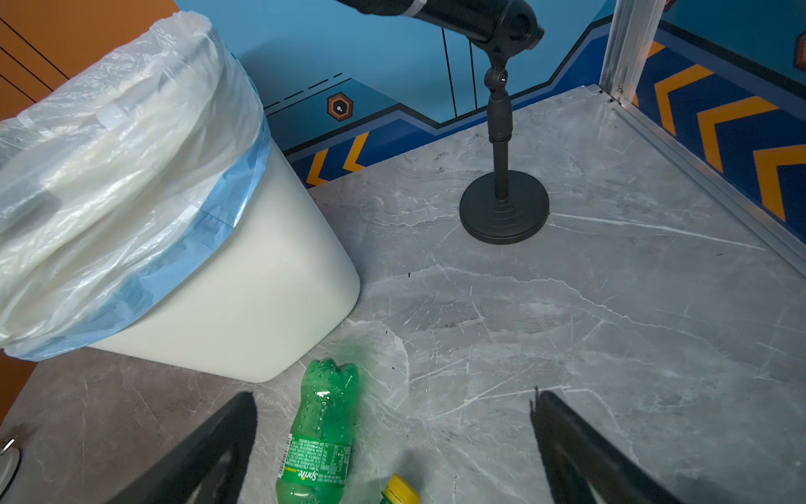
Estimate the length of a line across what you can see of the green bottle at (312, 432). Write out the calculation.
Real span ≈ 5.8 cm
Endpoints: (290, 428), (351, 441)
Apparent span = √((351 − 290)² + (441 − 428)²) = 62 px
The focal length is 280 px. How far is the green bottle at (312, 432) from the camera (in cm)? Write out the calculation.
Depth = focal length × real span ÷ apparent span = 280 × 5.8 ÷ 62 = 26.2 cm
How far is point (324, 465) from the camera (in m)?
0.246
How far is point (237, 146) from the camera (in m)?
0.187
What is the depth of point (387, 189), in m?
0.493
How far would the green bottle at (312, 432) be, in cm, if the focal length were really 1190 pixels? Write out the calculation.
Depth = focal length × real span ÷ apparent span = 1190 × 5.8 ÷ 62 = 111.3 cm
